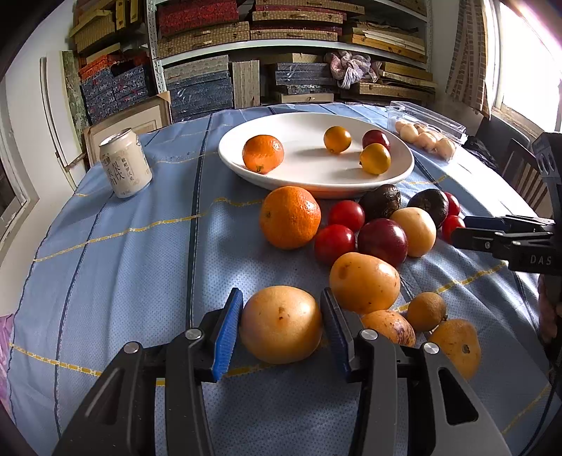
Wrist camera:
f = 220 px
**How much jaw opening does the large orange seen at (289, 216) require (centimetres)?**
4.3 centimetres.

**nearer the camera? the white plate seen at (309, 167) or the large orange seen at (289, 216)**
The large orange.

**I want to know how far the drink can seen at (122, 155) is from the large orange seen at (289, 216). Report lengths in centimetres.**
23.0 centimetres.

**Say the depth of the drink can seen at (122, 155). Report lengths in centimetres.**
20.0 centimetres.

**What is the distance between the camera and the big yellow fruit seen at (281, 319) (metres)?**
0.095 metres.

